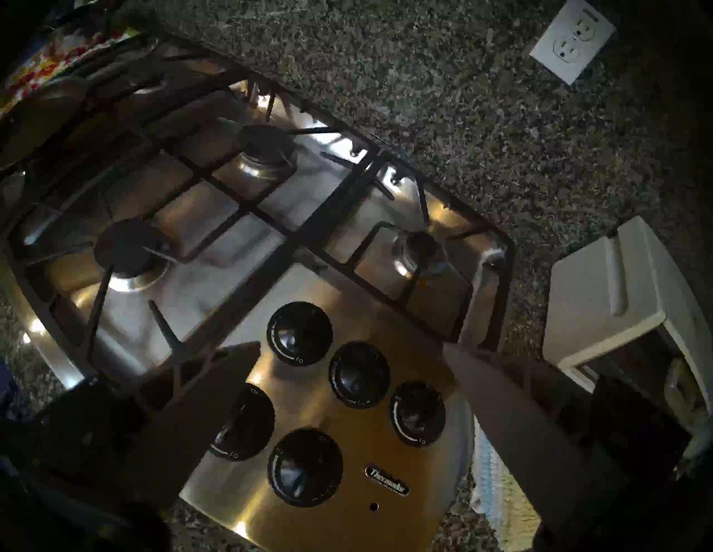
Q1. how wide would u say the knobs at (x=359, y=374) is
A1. 6.7 centimeters

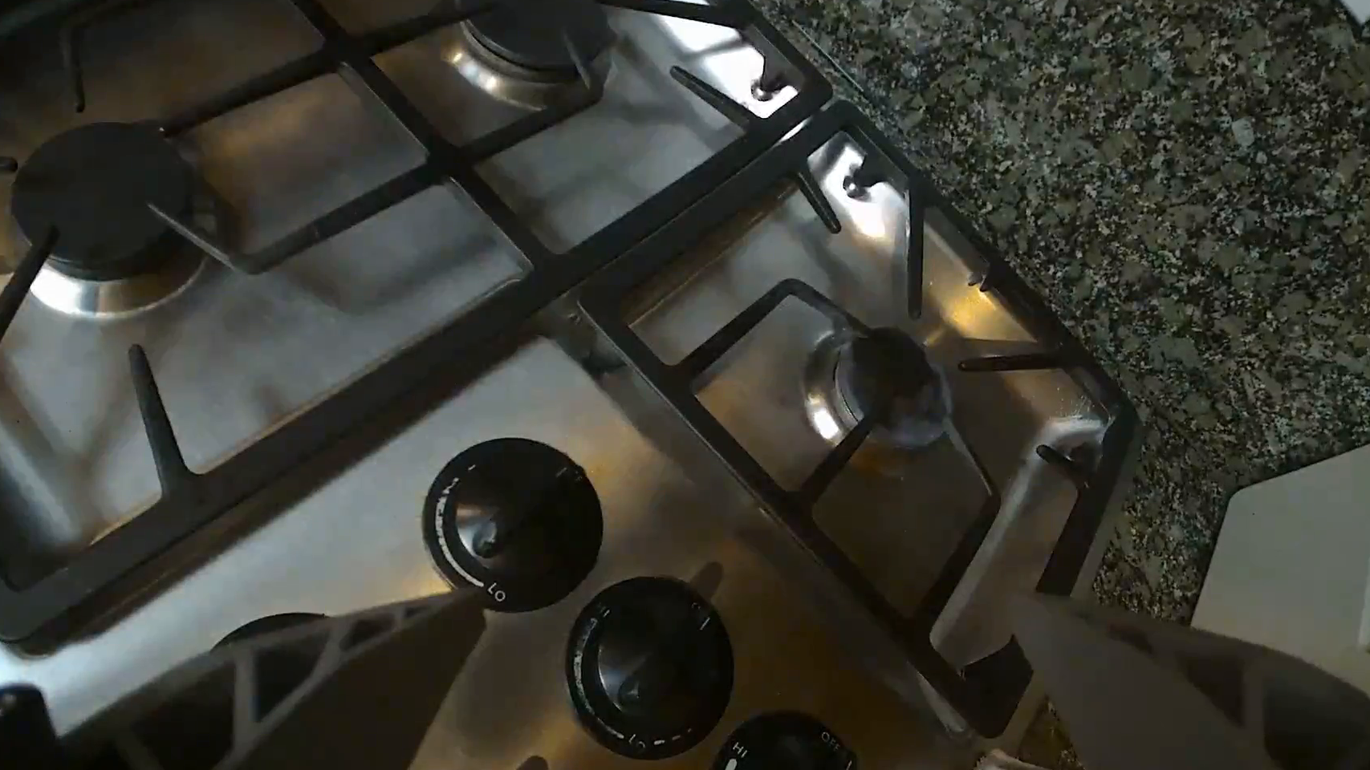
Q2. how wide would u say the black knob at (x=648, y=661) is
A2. 6.7 centimeters

